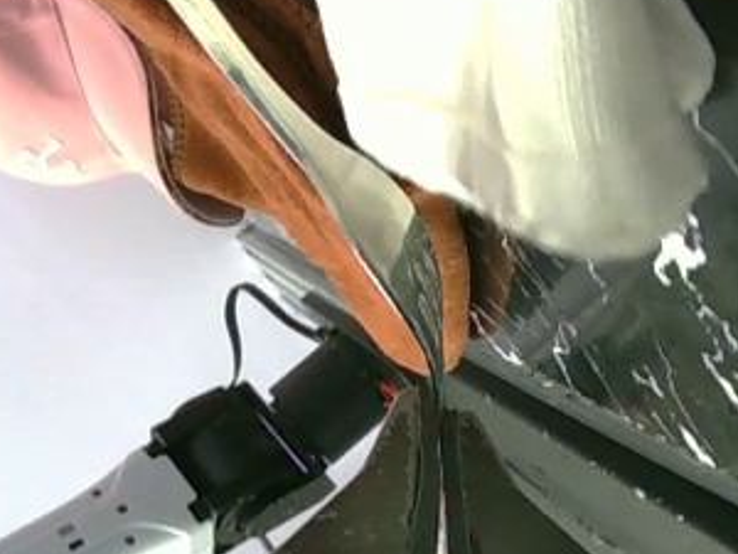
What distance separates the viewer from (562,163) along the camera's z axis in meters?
0.113

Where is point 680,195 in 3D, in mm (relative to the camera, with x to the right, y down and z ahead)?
(37, -10, 112)

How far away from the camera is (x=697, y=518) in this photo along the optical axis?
0.284 meters

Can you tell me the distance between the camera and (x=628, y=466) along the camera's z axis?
1.029 ft

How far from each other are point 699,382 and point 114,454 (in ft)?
2.520

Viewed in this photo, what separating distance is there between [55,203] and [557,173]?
0.779 meters

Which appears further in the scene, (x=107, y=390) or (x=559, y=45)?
(x=107, y=390)

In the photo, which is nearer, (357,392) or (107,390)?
(357,392)

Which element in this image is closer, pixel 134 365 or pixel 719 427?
pixel 719 427

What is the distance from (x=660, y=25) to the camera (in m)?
0.122

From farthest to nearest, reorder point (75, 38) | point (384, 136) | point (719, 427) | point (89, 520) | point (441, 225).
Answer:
1. point (75, 38)
2. point (89, 520)
3. point (441, 225)
4. point (719, 427)
5. point (384, 136)

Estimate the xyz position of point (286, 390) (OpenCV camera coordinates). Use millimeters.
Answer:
(-49, 69, 596)

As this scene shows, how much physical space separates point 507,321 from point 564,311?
5.5 cm

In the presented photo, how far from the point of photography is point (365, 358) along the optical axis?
0.601 m

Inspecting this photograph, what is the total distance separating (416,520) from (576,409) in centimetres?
23.8

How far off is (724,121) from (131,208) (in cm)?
76.9

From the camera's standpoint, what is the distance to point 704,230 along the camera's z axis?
0.160 m

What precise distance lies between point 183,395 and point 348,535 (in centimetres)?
84.2

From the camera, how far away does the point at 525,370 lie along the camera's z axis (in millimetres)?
334

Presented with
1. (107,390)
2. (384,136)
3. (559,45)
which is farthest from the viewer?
(107,390)

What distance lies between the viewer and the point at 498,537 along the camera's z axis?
87 millimetres

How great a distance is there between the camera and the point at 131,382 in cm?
89.3

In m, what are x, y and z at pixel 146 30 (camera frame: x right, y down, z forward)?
(-0.060, -0.067, 0.269)
